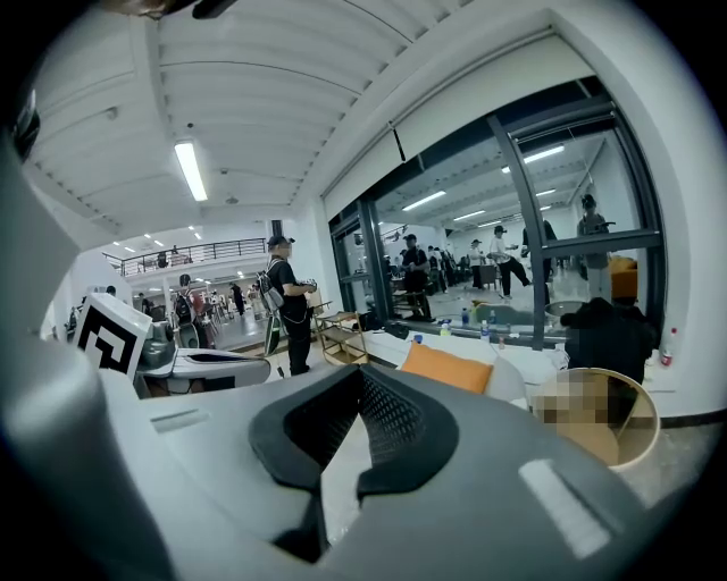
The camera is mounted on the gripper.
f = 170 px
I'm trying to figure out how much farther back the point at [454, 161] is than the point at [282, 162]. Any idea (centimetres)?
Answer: 56 cm
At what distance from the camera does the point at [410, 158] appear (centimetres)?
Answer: 134 cm
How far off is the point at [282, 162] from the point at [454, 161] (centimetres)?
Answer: 298 cm
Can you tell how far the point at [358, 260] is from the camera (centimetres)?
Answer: 270 cm
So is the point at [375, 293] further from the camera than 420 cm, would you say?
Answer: No
